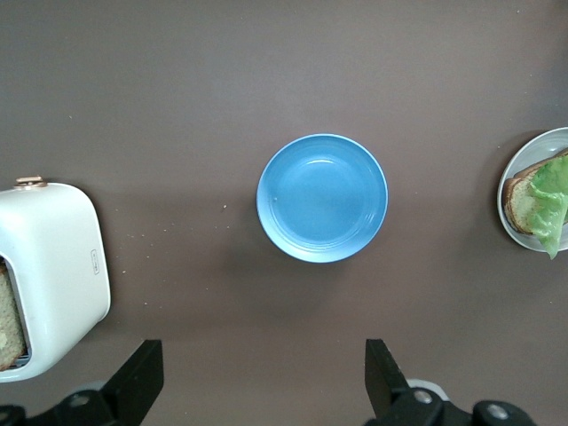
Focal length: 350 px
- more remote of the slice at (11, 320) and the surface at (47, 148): surface at (47, 148)
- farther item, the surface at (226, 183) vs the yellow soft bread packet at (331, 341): Not in frame.
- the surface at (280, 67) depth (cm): 49.6
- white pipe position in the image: Not in view.
